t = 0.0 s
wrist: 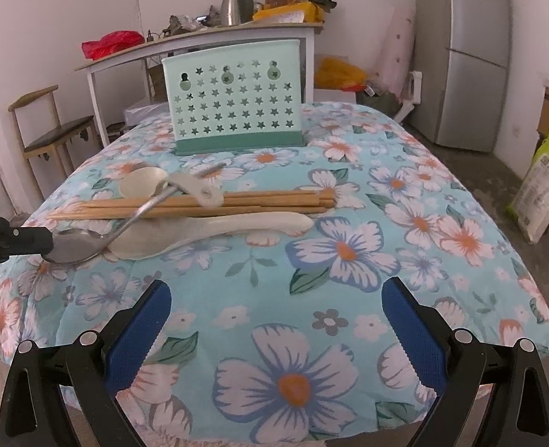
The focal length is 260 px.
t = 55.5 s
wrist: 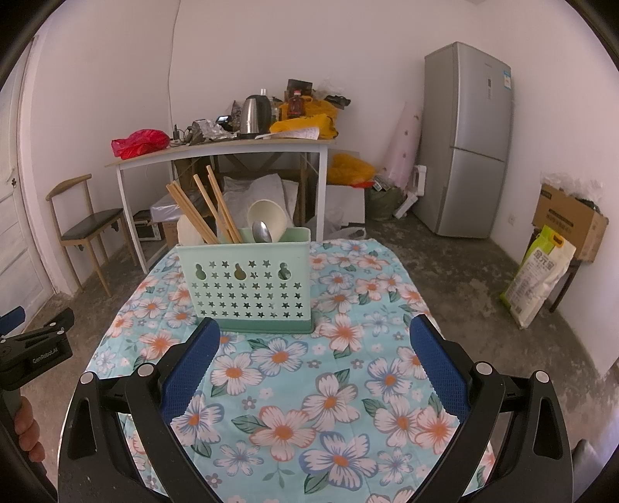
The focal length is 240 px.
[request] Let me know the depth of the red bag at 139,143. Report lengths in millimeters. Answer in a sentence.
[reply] From the viewpoint of this photo, the red bag at 139,143 is 839 millimetres away.
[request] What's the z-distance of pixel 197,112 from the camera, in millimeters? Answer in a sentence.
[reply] From the lens, pixel 197,112 is about 1794 millimetres away.
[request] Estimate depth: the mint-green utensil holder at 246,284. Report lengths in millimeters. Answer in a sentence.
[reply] The depth of the mint-green utensil holder at 246,284 is 301 millimetres.
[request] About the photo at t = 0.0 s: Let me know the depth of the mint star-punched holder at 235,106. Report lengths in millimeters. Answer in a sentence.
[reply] From the lens, the mint star-punched holder at 235,106 is about 306 millimetres away.
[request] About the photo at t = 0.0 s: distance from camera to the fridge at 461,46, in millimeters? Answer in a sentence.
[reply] The camera is separated from the fridge at 461,46 by 1071 millimetres.
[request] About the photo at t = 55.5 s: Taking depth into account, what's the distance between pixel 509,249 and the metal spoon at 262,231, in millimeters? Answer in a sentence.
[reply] The estimated distance from the metal spoon at 262,231 to pixel 509,249 is 2152 millimetres.
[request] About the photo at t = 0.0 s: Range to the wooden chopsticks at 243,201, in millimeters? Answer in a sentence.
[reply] From the lens, the wooden chopsticks at 243,201 is about 216 millimetres away.
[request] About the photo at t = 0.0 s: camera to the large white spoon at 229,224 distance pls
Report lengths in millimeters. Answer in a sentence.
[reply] The large white spoon at 229,224 lies at roughly 193 millimetres from the camera.
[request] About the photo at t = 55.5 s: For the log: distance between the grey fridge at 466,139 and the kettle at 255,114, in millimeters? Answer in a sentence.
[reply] The straight-line distance between the grey fridge at 466,139 and the kettle at 255,114 is 1449 millimetres.
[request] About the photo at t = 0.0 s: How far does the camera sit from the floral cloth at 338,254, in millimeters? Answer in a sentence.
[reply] The distance between the lens and the floral cloth at 338,254 is 175 millimetres.
